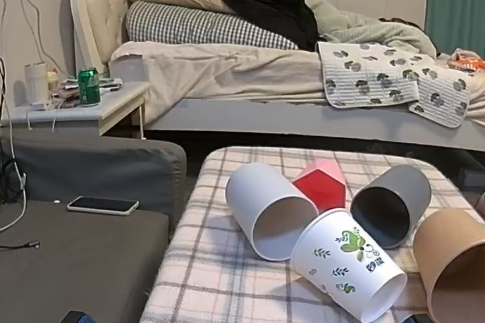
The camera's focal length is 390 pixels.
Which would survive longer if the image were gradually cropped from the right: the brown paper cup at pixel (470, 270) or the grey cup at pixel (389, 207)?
The grey cup
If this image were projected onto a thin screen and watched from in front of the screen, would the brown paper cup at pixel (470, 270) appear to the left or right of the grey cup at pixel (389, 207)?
Right
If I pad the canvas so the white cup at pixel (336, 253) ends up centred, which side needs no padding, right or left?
Left
